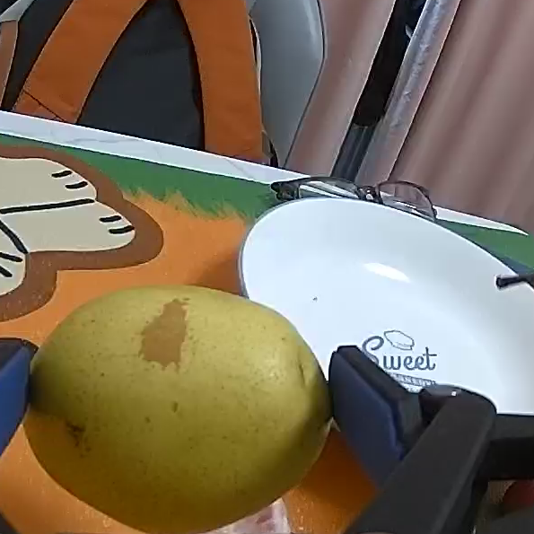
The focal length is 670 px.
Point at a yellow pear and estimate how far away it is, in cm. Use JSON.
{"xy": [176, 407], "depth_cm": 11.9}
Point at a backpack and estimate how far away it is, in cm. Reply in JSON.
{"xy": [106, 46], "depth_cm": 69.2}
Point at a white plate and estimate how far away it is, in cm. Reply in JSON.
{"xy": [385, 281], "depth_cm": 38.6}
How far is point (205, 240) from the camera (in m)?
0.402
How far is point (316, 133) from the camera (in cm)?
168.2
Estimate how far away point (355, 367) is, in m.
0.127
